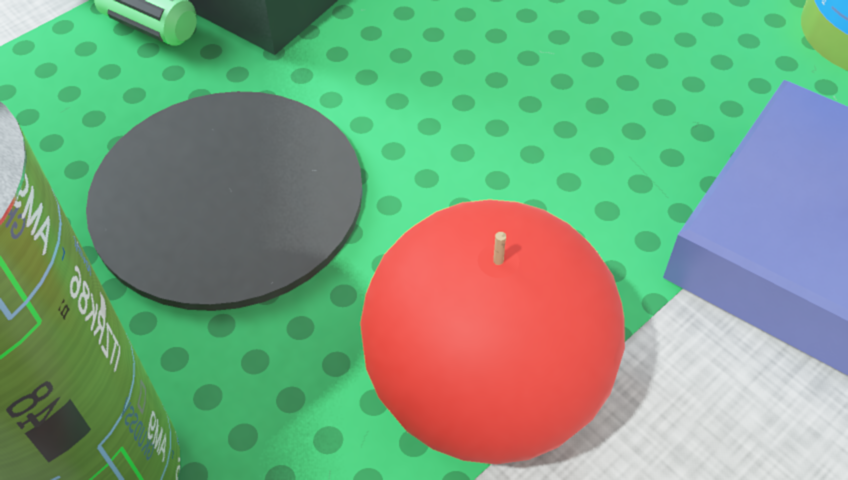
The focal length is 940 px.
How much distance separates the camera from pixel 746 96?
352mm

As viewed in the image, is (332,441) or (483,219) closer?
(483,219)

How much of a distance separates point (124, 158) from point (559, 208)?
0.153 metres

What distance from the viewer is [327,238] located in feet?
1.017

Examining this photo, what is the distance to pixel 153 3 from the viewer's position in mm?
358

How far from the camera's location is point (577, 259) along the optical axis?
0.236 metres

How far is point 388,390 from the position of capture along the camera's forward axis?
0.238 metres

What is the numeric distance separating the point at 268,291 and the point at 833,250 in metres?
0.171

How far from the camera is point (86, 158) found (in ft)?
1.105

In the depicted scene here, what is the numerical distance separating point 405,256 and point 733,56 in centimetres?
19.3

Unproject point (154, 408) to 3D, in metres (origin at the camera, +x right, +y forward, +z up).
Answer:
(-0.069, 0.240, -0.043)

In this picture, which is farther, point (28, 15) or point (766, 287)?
point (28, 15)

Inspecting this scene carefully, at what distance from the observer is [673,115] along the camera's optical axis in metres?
0.347

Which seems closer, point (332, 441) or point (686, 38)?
point (332, 441)

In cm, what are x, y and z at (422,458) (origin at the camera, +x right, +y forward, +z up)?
(0.0, 26.9, -6.2)

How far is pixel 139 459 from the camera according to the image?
23.2cm

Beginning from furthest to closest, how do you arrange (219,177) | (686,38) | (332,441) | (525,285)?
(686,38) → (219,177) → (332,441) → (525,285)

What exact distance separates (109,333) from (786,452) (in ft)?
0.617

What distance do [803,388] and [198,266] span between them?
191 mm

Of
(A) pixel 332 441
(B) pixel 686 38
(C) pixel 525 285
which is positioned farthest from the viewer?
(B) pixel 686 38

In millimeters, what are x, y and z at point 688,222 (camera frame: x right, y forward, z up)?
(80, 285, 5)

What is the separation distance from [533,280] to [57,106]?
0.702ft

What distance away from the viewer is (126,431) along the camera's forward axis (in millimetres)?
221
